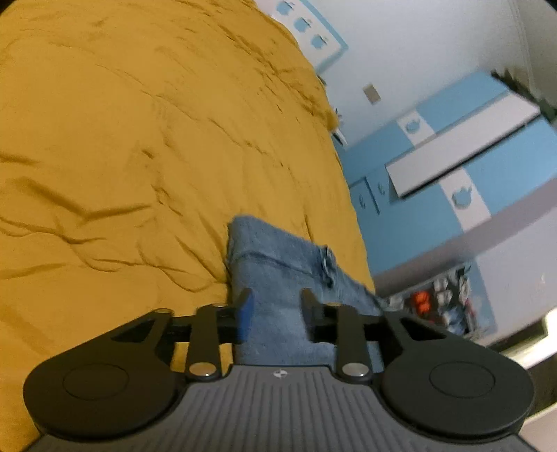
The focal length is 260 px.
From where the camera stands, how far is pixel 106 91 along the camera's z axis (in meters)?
0.27

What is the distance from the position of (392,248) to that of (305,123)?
3.496ft

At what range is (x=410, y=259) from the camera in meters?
1.49

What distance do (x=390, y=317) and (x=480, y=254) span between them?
2.13 metres

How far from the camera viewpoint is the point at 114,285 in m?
0.19

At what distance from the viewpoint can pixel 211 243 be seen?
0.31 meters

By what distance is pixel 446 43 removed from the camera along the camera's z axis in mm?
1344

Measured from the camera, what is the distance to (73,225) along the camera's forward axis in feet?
0.59

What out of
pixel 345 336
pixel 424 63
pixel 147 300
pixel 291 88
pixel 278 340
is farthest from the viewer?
pixel 424 63

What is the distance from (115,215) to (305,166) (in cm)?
55.6

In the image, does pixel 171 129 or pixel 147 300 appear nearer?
pixel 147 300

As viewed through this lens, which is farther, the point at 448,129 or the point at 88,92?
the point at 448,129

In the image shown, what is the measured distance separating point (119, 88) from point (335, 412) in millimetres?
438

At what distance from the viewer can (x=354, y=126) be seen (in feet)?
6.74

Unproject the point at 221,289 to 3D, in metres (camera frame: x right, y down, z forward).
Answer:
(-0.070, 0.065, 0.292)

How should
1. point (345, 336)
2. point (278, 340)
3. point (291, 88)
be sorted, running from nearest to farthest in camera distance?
1. point (345, 336)
2. point (278, 340)
3. point (291, 88)

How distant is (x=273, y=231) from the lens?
0.36m

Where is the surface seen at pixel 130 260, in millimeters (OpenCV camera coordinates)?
(-143, 26, 217)

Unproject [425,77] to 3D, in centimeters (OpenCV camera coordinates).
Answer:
(120.2, -129.6, 163.1)

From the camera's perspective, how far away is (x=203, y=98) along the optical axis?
467mm

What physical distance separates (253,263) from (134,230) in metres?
0.14

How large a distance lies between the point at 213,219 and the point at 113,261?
0.15 m

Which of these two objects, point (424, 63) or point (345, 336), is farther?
point (424, 63)
